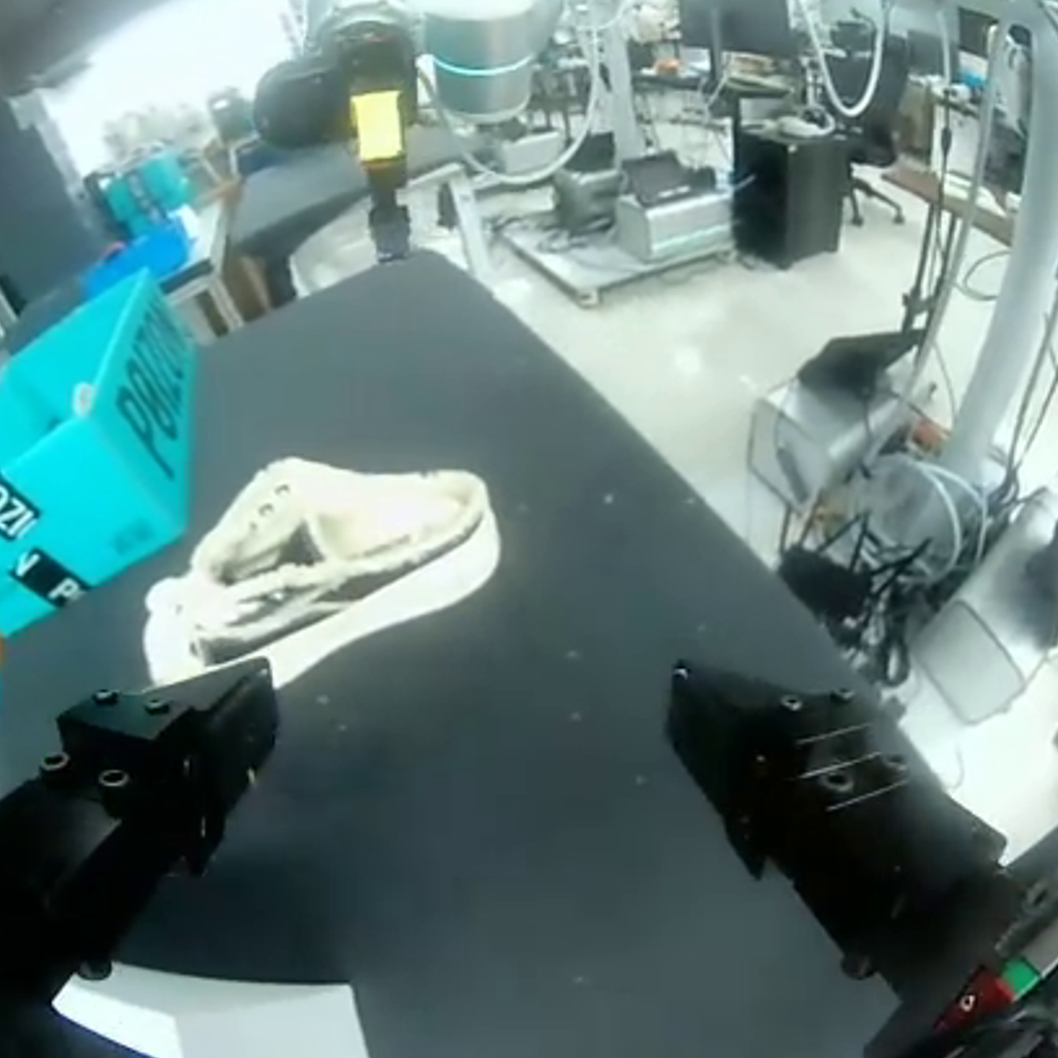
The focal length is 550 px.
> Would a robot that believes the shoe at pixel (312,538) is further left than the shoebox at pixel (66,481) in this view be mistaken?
Yes
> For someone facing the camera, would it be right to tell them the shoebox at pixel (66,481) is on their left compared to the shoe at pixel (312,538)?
No
